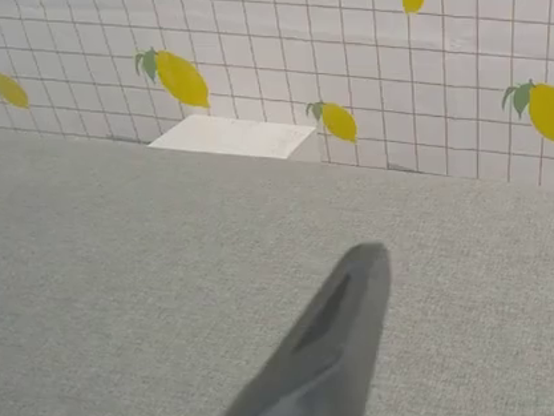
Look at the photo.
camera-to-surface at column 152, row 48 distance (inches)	45.2
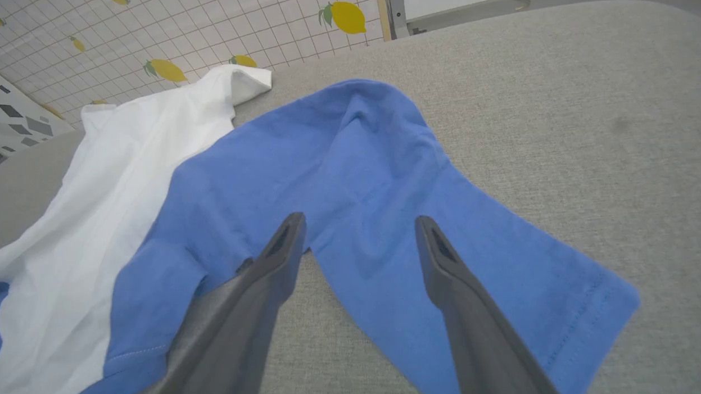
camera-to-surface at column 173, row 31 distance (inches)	30.5
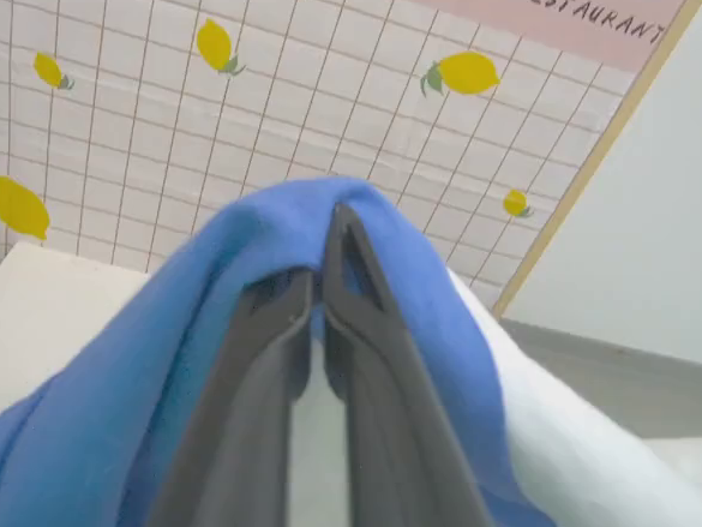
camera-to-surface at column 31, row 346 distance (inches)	27.4
